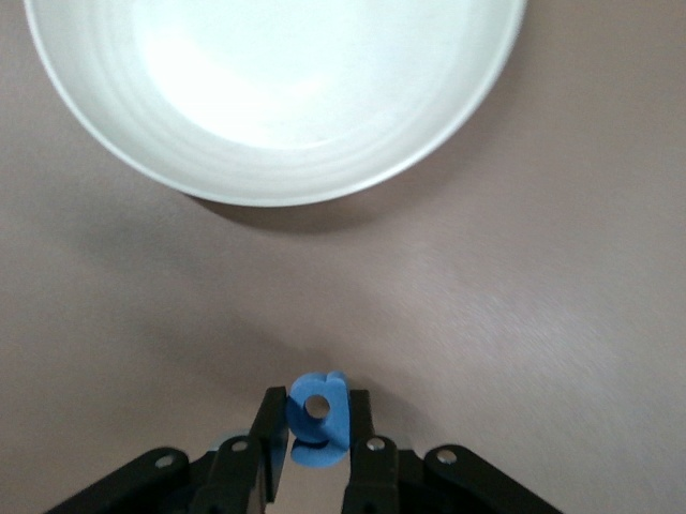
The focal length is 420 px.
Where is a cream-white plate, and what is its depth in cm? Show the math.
Pixel: (150, 150)
Opposite edges: (65, 103), (479, 103)
Size in the image = 479 - 65 = 414 px
Real size ≈ 15.9 cm
Depth = focal length × real size / size in the image = 420 × 15.9 / 414 = 16.1 cm
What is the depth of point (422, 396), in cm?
18.1
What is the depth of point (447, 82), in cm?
16.9
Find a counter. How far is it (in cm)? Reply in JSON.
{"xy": [557, 277], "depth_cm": 18.1}
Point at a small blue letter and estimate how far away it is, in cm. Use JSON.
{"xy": [319, 420], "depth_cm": 15.5}
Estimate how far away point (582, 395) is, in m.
0.179
